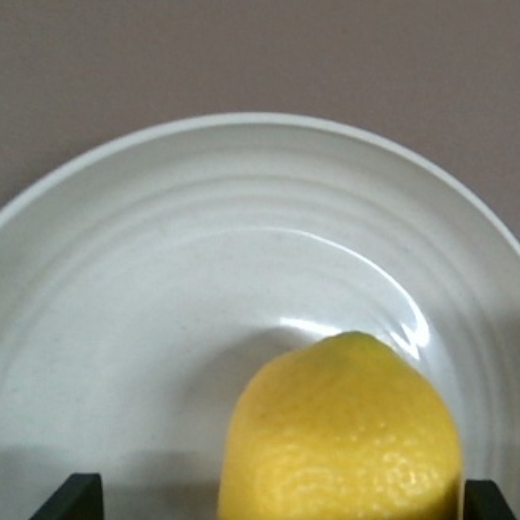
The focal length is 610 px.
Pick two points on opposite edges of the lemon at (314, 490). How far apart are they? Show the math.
Physical size ≈ 5.8 cm
Opposite edges: (218, 490), (462, 490)
Size in the image = 462 - 218 = 244 px
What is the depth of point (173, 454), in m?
0.17
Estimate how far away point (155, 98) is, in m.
0.18
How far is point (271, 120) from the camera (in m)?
0.17
